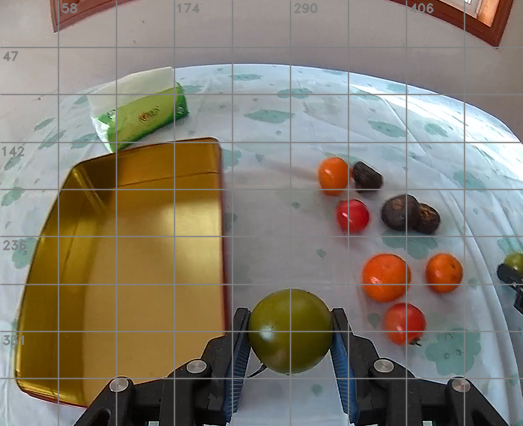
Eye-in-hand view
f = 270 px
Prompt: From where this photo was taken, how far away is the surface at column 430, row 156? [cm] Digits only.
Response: 33.7

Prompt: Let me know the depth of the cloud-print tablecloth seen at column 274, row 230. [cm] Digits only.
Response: 24.3

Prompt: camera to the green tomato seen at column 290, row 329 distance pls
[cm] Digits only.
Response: 9.2

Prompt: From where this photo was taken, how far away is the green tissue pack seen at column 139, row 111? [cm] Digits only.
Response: 32.4

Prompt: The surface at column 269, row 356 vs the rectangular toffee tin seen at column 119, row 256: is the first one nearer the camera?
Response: yes

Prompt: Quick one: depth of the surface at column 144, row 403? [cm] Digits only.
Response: 6.0

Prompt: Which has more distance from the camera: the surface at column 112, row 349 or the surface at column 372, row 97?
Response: surface at column 372, row 97

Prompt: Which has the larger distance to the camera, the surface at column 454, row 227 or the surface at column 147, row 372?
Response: surface at column 454, row 227

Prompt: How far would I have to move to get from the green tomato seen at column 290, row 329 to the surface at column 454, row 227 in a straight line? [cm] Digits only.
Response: 26.4

